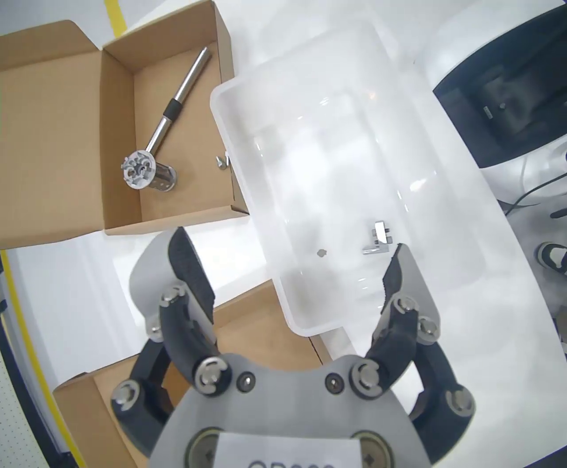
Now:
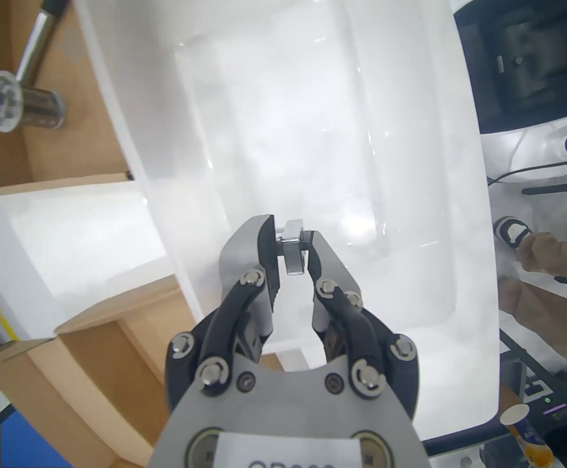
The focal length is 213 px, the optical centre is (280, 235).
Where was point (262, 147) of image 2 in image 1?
[314, 189]
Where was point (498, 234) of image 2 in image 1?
[540, 260]
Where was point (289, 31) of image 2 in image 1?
[326, 118]
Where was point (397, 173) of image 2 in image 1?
[418, 195]
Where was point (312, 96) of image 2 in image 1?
[346, 153]
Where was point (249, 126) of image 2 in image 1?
[304, 177]
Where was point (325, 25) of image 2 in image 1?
[349, 112]
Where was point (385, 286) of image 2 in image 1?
[432, 289]
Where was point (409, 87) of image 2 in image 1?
[413, 137]
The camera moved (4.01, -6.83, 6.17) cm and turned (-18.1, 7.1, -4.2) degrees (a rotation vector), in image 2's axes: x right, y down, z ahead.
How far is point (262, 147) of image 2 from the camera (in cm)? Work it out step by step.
Match in image 1: (314, 189)
Lens distortion: small
Corrected for the turn = (314, 189) rotated by (18.1, -7.1, 4.2) degrees = (296, 114)
Shift in x = 296 − 262 = 34 px
Pixels from centre = 296 − 280 = 16 px
Depth = (focal length × move right − pixels from centre × move ahead) ÷ shift = (213 × 4.01 − 16 × 6.17) ÷ 34 = (854.13 − 98.72) ÷ 34 = 755.41 ÷ 34 = 22.2 cm
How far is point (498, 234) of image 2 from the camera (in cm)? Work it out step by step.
Match in image 1: (540, 260)
Lens distortion: too large to triangulate
Depth by eye ≈ 75.6 cm
